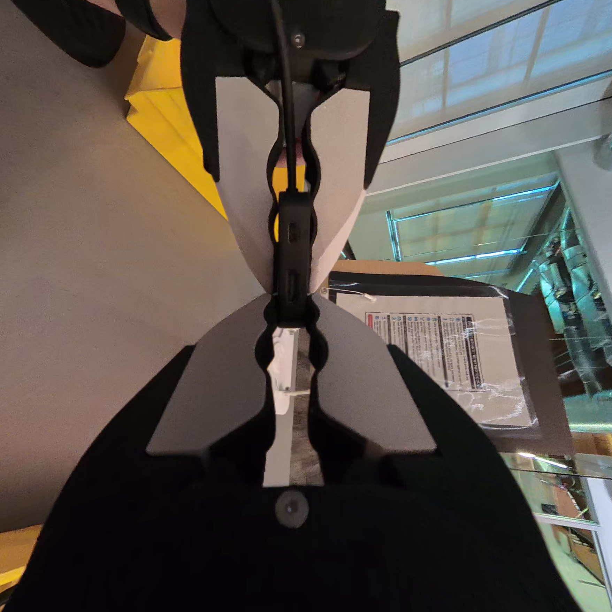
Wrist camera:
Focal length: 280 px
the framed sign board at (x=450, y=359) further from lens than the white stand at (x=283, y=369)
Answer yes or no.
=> no
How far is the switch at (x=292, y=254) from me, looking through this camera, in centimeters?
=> 12 centimeters
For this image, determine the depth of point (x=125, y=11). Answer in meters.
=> 0.19 meters
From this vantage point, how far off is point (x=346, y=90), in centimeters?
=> 13 centimeters
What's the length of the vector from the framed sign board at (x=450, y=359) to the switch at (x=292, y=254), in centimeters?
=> 43 centimeters
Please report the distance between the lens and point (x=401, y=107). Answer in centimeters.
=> 294 centimeters
